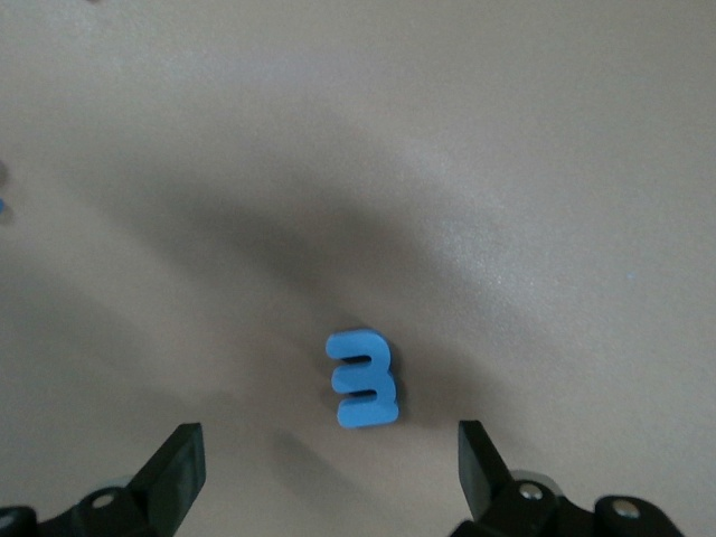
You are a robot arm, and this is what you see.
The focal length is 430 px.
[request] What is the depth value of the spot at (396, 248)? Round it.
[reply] 17 cm.
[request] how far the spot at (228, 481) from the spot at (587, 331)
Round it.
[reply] 16 cm.
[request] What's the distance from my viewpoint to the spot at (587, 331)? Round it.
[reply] 16 cm.
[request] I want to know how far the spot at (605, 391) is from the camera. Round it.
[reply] 17 cm.
